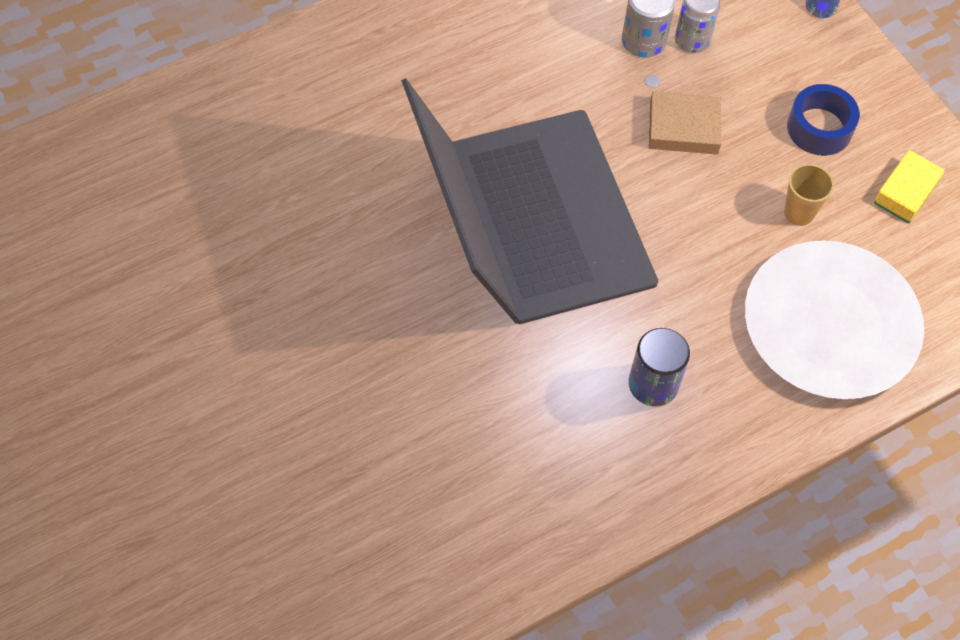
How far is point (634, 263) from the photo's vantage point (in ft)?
7.58

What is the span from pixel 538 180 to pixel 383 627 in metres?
0.74

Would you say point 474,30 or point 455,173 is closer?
point 455,173

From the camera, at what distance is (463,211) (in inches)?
86.21

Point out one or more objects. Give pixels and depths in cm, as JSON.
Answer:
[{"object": "can", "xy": [647, 26], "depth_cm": 243.4}]

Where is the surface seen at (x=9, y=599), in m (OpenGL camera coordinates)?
(-0.625, -0.371, -2.049)

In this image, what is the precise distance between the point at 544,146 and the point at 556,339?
0.33 meters

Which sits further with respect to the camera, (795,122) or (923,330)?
(795,122)

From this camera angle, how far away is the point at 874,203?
7.835 feet

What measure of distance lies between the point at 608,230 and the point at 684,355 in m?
0.29

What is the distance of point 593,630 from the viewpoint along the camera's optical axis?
289.0 centimetres

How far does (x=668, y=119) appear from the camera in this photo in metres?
2.42

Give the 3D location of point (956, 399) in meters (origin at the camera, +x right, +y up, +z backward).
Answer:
(0.971, -0.162, -3.143)

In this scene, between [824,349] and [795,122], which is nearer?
[824,349]

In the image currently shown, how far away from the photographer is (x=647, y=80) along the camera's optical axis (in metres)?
2.48

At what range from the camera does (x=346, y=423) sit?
86.04 inches

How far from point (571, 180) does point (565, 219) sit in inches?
2.85

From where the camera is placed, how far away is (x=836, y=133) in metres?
2.39
